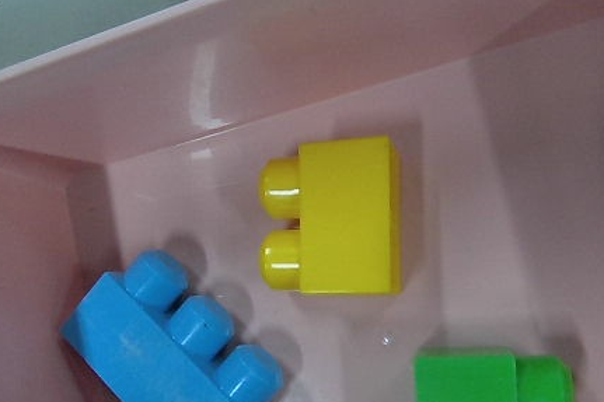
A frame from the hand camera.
Q1. To guard the yellow block at pixel [338, 186] against a sideways collision with the blue block at pixel [152, 352], on which side of the yellow block at pixel [338, 186] should a bumper go, right or left?
A1. left

Q2. Switching this landscape shot to portrait by rotating it 90 degrees to the right, is the yellow block at pixel [338, 186] above or below the blue block at pixel [152, 352]?
A2. below

